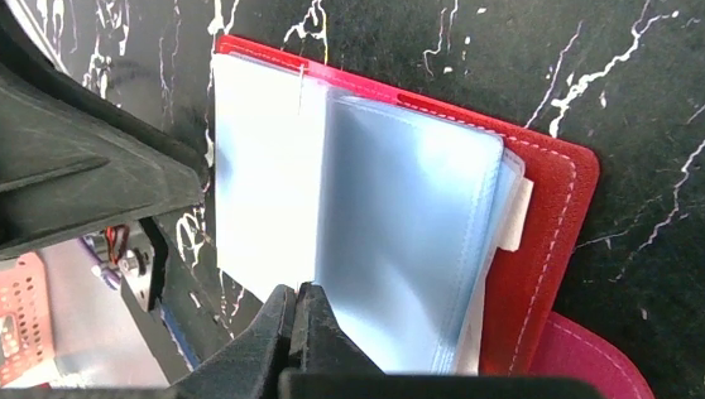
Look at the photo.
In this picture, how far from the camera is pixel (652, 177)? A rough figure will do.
11 cm

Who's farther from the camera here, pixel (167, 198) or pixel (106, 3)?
pixel (106, 3)

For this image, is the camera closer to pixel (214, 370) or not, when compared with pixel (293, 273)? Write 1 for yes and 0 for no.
1

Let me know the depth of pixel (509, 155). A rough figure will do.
13 cm

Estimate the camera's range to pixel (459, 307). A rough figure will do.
15 cm

